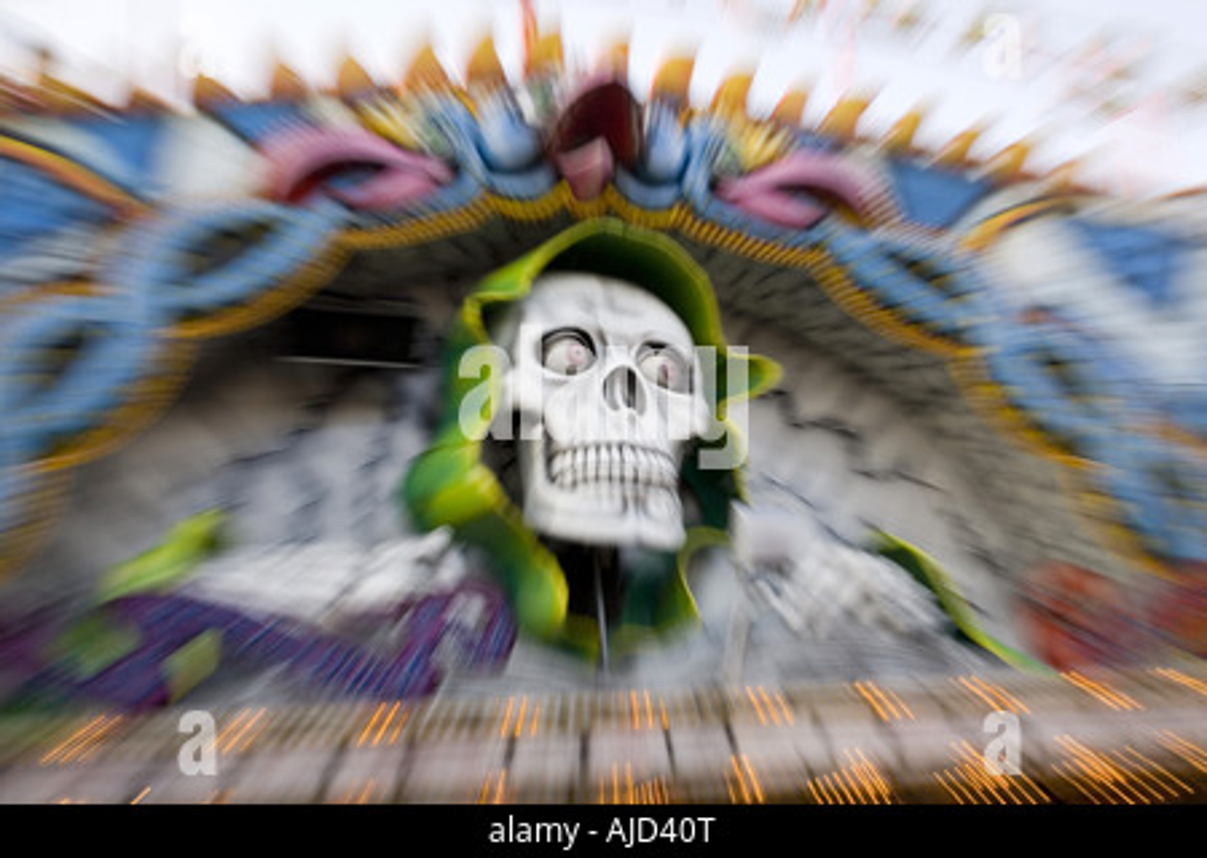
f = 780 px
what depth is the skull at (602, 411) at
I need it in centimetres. 282.1 cm
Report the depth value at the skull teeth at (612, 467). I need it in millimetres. 2741 mm
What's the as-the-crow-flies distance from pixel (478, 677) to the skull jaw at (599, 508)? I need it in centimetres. 67.7 cm
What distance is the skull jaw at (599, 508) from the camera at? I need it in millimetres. 2708 mm
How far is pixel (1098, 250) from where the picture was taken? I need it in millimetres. 3675 mm
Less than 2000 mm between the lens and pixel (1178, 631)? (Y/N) N
